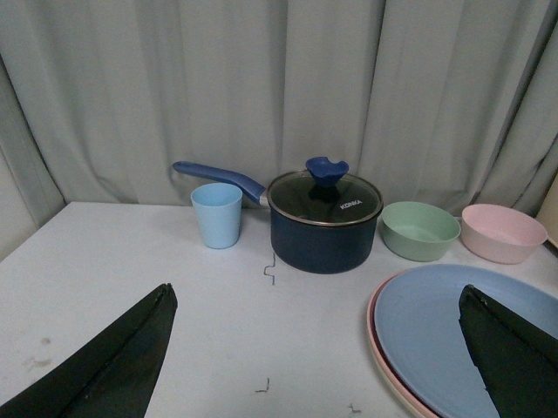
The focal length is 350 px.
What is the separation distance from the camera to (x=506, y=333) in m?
0.081

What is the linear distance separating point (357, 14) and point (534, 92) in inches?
11.32

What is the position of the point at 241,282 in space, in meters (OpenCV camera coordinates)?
(-0.052, 0.095, 0.485)

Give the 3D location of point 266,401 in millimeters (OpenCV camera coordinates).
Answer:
(-12, 183, 337)

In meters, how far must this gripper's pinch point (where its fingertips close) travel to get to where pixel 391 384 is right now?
0.295

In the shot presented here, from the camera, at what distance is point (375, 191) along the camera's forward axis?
20.68 inches

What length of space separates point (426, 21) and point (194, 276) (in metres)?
0.462

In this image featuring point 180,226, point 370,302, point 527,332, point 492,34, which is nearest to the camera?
point 527,332

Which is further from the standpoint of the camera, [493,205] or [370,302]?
[493,205]

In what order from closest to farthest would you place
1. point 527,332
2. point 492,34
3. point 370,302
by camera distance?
point 527,332, point 370,302, point 492,34

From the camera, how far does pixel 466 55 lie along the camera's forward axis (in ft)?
1.585

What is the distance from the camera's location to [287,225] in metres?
0.475

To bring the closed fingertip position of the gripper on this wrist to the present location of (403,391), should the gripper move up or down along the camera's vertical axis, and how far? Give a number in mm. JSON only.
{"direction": "down", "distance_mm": 145}

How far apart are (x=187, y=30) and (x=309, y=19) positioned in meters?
0.165

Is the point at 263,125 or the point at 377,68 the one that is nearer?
the point at 377,68

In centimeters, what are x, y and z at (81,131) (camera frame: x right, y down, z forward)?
(-32.3, -13.6, 56.4)

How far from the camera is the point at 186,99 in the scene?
0.527 meters

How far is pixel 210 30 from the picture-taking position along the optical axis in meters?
0.464

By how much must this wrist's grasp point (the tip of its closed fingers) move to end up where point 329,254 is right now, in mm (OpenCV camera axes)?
(60, 35, 378)

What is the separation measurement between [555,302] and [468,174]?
24.9 cm

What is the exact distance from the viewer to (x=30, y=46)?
479mm

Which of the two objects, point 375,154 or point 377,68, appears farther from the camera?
point 375,154

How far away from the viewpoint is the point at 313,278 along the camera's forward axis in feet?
1.631

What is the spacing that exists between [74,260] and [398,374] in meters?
0.471

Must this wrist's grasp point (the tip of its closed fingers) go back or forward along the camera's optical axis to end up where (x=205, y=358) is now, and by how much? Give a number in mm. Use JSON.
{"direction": "forward", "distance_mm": 276}

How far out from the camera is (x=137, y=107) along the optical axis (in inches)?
20.60

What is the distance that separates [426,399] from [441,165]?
394 millimetres
